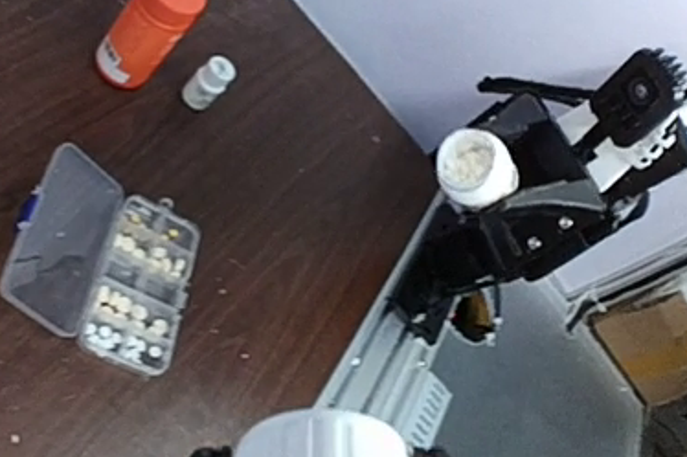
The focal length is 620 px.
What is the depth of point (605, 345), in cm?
85.4
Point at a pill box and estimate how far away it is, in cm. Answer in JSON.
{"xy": [101, 261], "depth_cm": 41.4}
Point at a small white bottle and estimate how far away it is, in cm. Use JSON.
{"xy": [212, 78], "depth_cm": 54.0}
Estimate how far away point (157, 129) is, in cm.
52.6
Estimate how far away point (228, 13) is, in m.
0.673
